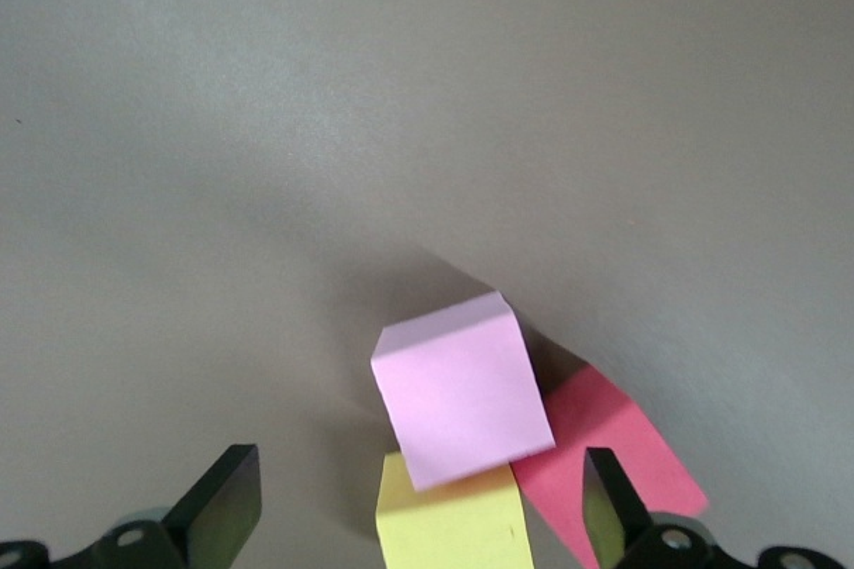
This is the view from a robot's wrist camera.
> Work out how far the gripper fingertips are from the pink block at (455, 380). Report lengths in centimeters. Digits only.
6.3
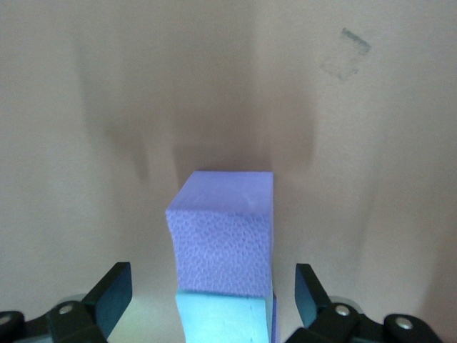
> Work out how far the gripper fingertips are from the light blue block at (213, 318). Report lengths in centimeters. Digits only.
3.6
